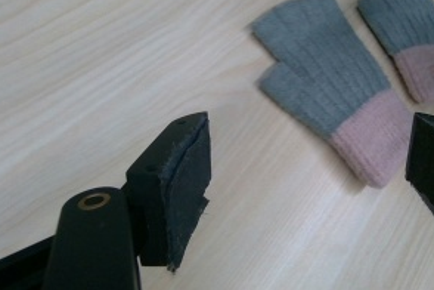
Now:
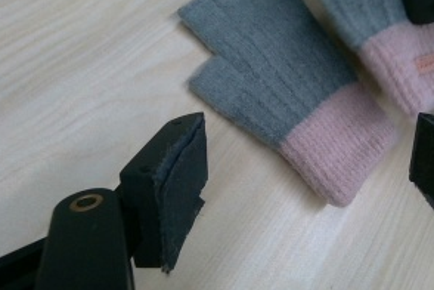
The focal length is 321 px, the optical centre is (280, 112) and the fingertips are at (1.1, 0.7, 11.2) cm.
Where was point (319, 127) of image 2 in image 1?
[362, 124]
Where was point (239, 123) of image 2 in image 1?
[299, 117]
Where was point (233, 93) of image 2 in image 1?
[295, 93]
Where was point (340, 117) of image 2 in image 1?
[378, 117]
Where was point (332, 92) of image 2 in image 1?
[371, 96]
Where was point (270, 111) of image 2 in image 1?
[324, 109]
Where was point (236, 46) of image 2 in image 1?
[296, 55]
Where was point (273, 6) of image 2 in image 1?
[324, 23]
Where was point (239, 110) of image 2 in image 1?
[299, 106]
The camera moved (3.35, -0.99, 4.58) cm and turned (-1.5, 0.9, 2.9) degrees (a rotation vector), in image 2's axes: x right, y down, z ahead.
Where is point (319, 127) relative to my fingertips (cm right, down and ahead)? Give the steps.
Same point in image 1: (362, 124)
Lens distortion: small
Corrected for the turn = (362, 124) rotated by (1.5, -0.9, -2.9) degrees = (357, 112)
Parallax in x = 357 − 319 = 38 px
Pixels from centre = 357 − 280 = 77 px
Depth = (focal length × move right − pixels from centre × move ahead) / parallax = (321 × 3.35 − 77 × 4.58) / 38 = (1075.35 − 352.66) / 38 = 722.69 / 38 = 19.0 cm
Right of the camera = (x − centre x) × depth / focal length = (319 − 280) × 19.0 / 321 = 2.3 cm
Down from the camera = (y − centre y) × depth / focal length = (127 − 112) × 19.0 / 321 = 0.9 cm
Offset = (right, down, depth) − fingertips = (2.3, 0.9, 19.0) − (1.1, 0.7, 11.2) = (1.2, 0.2, 7.8) cm
Between the fingers? no
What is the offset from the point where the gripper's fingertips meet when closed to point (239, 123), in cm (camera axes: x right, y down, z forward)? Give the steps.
Same point in image 1: (299, 117)
Lens distortion: small
Corrected for the turn = (299, 117) rotated by (1.5, -0.9, -2.9) degrees = (294, 108)
Parallax in x = 294 − 239 = 55 px
Pixels from centre = 294 − 280 = 14 px
Depth = (focal length × move right − pixels from centre × move ahead) / parallax = (321 × 3.35 − 14 × 4.58) / 55 = (1075.35 − 64.12) / 55 = 1011.23 / 55 = 18.4 cm
Right of the camera = (x − centre x) × depth / focal length = (239 − 280) × 18.4 / 321 = -2.4 cm
Down from the camera = (y − centre y) × depth / focal length = (123 − 112) × 18.4 / 321 = 0.6 cm
Offset = (right, down, depth) − fingertips = (-2.4, 0.6, 18.4) − (1.1, 0.7, 11.2) = (-3.5, -0.1, 7.2) cm
Between the fingers? no
